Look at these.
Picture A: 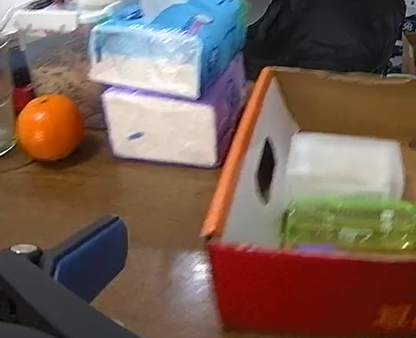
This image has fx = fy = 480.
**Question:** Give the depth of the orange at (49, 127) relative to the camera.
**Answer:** ~0.41 meters.

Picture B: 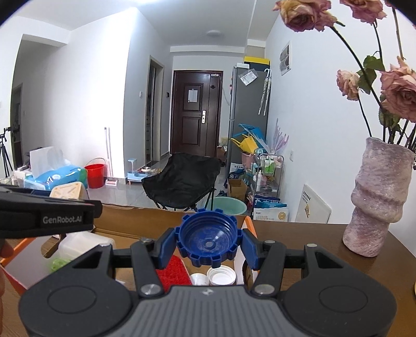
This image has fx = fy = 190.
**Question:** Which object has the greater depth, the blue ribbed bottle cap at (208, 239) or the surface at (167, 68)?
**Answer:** The surface at (167, 68).

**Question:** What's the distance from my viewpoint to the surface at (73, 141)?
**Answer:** ~2.44 meters.

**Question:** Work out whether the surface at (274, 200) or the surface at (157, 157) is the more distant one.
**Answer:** The surface at (157, 157).

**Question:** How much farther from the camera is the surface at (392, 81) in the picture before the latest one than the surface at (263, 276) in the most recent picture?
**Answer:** 0.32 meters.

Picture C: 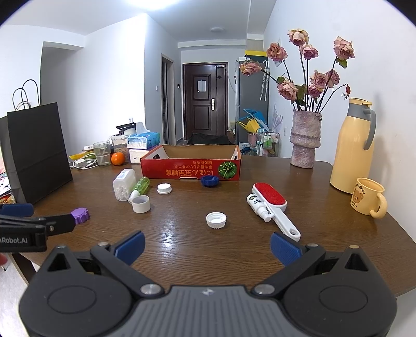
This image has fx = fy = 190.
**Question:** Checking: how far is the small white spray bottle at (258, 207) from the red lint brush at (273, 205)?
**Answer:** ~0.04 meters.

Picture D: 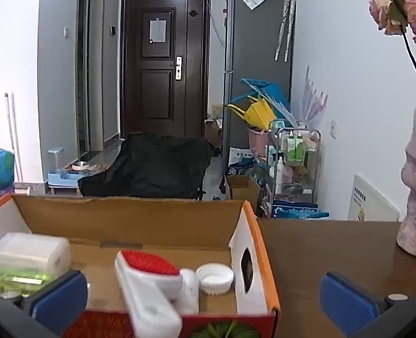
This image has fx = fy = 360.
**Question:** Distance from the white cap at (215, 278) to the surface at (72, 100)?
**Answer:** ~3.25 meters.

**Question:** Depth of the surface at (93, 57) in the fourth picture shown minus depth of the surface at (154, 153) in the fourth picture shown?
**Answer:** ~2.03 meters.

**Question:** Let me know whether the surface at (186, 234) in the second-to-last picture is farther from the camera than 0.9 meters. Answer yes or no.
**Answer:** No.

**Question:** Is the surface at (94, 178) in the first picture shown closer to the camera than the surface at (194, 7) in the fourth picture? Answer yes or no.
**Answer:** Yes.

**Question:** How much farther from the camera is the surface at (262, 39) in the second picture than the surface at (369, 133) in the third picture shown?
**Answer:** 2.16 meters.

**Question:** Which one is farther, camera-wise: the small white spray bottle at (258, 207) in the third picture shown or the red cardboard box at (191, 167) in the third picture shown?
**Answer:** The red cardboard box.

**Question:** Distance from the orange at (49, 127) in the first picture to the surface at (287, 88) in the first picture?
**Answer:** ~0.21 meters.

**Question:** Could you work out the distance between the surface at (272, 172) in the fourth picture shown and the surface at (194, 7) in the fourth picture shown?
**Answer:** ~3.09 meters.

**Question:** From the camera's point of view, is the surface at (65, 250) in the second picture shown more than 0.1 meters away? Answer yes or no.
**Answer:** Yes.

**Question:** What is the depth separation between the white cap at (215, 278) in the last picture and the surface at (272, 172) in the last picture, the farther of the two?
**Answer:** ~1.74 meters.

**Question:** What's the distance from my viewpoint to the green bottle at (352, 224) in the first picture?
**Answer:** ~0.30 meters.

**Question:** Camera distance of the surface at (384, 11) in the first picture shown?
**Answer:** ~1.45 meters.

